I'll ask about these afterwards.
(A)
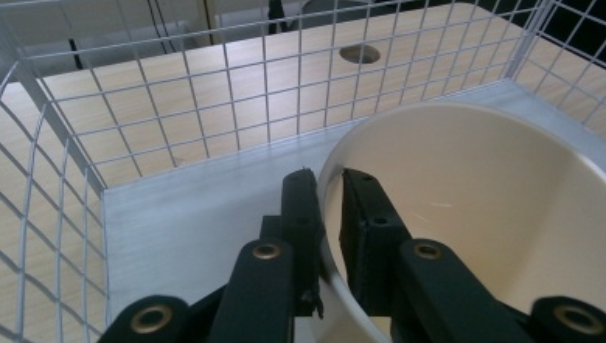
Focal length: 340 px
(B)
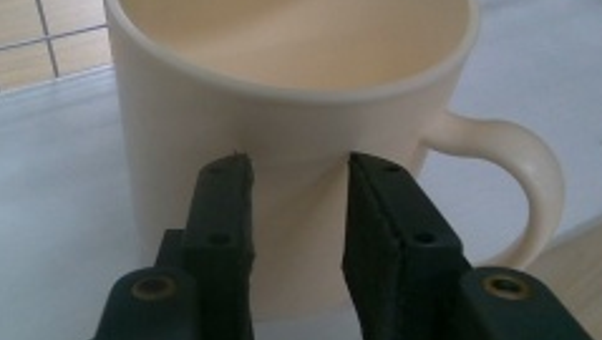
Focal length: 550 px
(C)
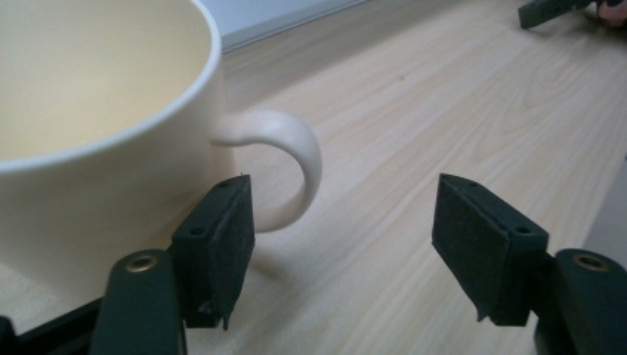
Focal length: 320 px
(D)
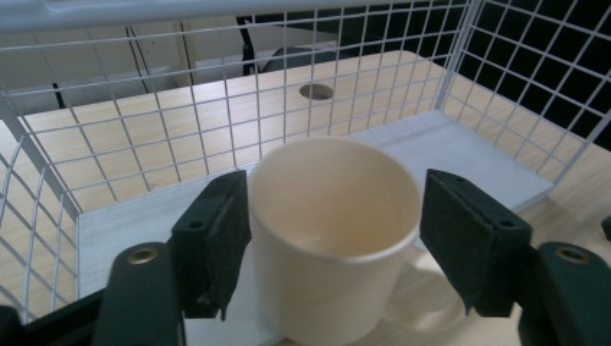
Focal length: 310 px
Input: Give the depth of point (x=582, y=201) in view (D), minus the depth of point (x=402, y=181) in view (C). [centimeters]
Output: 12.1cm
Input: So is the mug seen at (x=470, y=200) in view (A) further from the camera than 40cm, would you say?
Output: No
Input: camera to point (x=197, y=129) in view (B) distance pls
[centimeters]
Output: 9.6cm
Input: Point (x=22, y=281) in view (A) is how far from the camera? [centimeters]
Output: 11.8cm
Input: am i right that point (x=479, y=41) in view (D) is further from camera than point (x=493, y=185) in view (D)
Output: Yes
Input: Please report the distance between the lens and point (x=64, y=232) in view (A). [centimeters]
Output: 22.8cm
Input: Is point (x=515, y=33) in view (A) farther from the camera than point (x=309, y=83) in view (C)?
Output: Yes
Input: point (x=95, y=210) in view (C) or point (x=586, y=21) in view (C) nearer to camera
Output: Point (x=95, y=210) in view (C)
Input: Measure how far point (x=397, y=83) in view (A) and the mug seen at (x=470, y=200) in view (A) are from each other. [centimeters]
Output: 21.5cm
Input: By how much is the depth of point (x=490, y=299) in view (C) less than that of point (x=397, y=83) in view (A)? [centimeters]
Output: 28.8cm
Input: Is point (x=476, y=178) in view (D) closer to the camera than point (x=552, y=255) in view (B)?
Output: No
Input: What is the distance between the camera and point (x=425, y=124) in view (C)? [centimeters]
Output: 21.7cm
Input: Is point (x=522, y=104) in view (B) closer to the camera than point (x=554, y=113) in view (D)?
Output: Yes
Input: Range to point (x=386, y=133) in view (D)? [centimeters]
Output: 34.5cm
